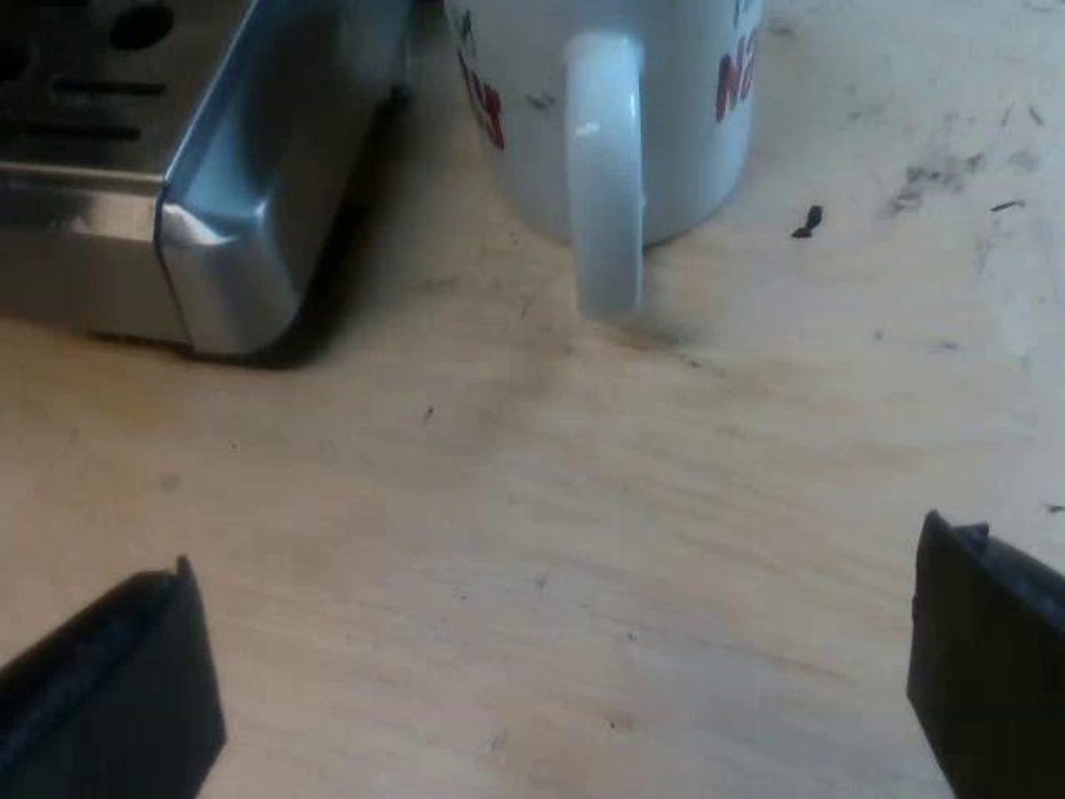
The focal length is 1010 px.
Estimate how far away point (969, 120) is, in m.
0.308
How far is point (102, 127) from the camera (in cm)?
26.2
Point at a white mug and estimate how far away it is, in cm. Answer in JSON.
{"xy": [611, 104], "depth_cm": 22.1}
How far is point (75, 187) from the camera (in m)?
0.253
